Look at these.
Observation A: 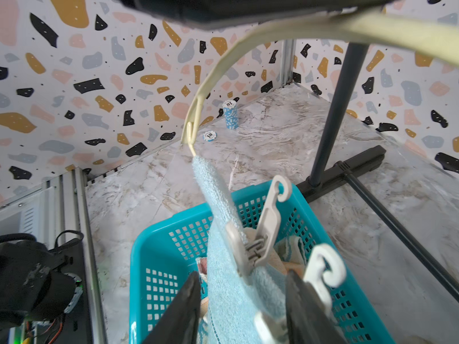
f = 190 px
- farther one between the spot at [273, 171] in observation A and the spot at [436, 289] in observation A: spot at [273, 171] in observation A
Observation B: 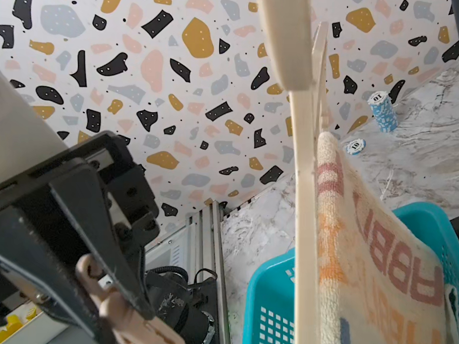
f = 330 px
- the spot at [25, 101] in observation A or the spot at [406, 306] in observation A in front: spot at [406, 306] in observation A
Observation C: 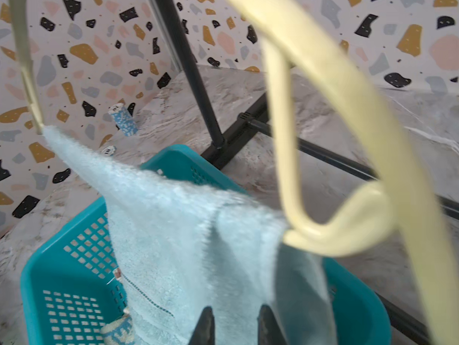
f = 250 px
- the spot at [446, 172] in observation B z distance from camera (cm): 46.4
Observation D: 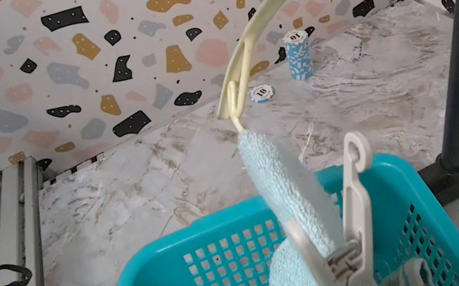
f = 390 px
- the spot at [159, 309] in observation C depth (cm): 25.7
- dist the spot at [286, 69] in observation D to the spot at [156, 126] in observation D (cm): 24.8
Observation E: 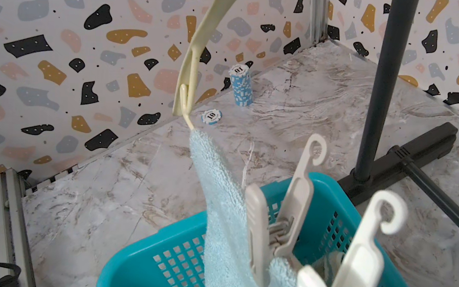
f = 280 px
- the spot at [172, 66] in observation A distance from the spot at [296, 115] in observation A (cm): 37.1
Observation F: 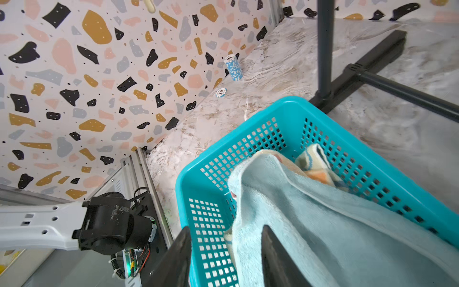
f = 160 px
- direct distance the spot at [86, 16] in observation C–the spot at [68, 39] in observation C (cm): 7.1
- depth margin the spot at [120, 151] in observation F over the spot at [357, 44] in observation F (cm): 17.7
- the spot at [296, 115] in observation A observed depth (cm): 57.1
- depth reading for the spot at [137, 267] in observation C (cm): 26.5
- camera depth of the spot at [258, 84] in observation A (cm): 68.5
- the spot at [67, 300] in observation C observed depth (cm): 33.1
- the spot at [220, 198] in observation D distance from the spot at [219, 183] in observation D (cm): 2.3
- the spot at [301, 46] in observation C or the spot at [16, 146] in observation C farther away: spot at [16, 146] in observation C
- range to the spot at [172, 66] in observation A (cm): 51.9
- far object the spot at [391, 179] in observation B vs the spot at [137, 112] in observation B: spot at [137, 112] in observation B
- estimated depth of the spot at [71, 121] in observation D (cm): 66.5
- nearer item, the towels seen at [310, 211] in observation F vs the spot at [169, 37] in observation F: towels seen at [310, 211] in observation F
